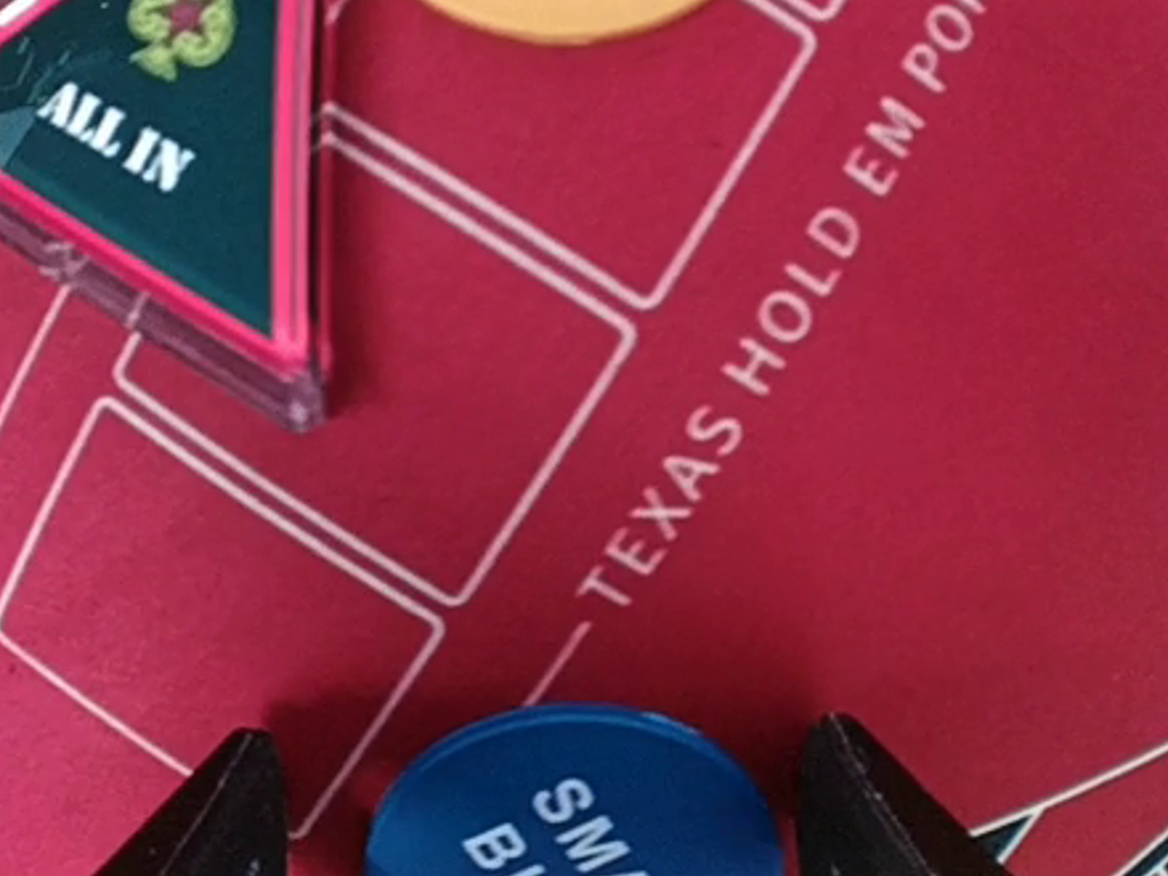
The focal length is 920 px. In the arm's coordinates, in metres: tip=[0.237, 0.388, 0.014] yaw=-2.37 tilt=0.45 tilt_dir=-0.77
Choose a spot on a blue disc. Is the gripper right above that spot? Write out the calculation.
Blue disc: at (569, 829)
Where the gripper would land: (543, 776)
Gap right in the image ≈ 0.004 m
Gap up in the image ≈ -0.005 m
Image right, in the arm's axes = (cos(yaw), sin(yaw)) = (cos(-2.37), sin(-2.37)) = (-0.717, -0.697)
Image up, in the arm's axes = (-sin(yaw), cos(yaw)) = (0.697, -0.717)
Move = gap right × image right + gap up × image up = 0.004 × (-0.717, -0.697) + (-0.005) × (0.697, -0.717) = (-0.006, 0.001) m
Target = tip + move = (0.237, 0.388) + (-0.006, 0.001) = (0.231, 0.389) m
Distance to move = √((-0.006)² + 0.001²) = 0.006 m
Lined up (within 0.02 m)? 0.006 < 0.02, so yes
